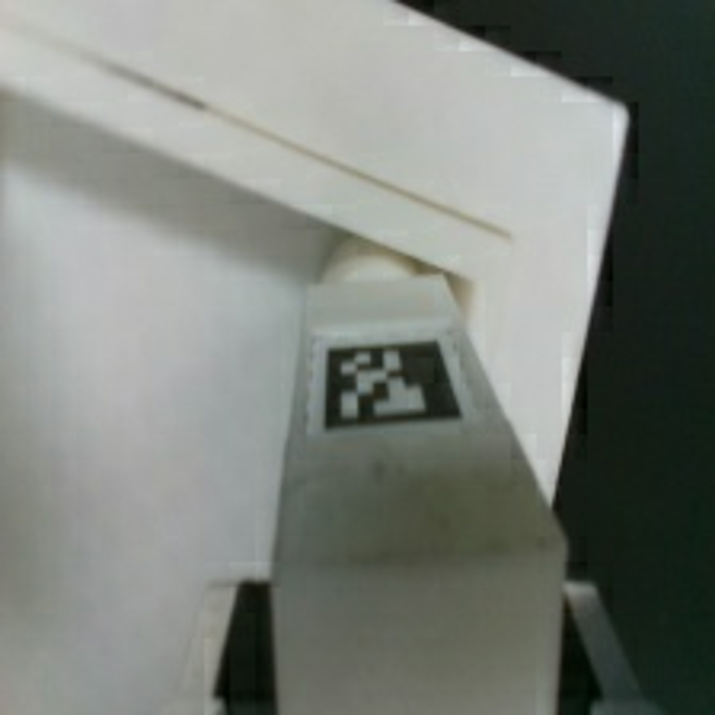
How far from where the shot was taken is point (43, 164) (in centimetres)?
13.1

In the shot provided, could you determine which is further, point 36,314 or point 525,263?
point 36,314

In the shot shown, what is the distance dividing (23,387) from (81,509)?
2.4 cm

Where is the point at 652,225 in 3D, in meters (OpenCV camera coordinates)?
(0.081, -0.020, 0.141)

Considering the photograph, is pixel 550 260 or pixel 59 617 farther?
pixel 59 617

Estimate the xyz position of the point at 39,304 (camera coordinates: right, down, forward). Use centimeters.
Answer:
(-8.7, -0.7, 13.7)

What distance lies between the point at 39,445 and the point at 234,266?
0.06 metres

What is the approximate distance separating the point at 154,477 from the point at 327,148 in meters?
0.08

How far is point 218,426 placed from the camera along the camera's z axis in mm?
144

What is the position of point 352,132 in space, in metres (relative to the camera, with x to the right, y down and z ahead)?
(-0.002, -0.026, 0.106)

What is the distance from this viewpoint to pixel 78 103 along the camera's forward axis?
104mm

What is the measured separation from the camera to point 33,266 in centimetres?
13.5

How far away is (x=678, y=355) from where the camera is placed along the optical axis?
0.484ft

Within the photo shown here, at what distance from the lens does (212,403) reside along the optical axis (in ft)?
0.47

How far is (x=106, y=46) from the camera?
10.1 cm

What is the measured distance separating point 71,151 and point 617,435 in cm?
15.8

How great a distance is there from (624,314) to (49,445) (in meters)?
0.17

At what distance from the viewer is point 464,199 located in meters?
0.11

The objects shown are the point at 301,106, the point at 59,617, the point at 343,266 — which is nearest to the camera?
the point at 301,106

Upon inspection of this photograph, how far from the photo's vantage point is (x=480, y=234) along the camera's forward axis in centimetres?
11.1

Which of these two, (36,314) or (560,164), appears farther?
(36,314)

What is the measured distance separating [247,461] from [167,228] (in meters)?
0.04

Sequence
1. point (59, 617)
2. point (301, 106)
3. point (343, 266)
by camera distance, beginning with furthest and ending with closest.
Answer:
point (59, 617), point (343, 266), point (301, 106)
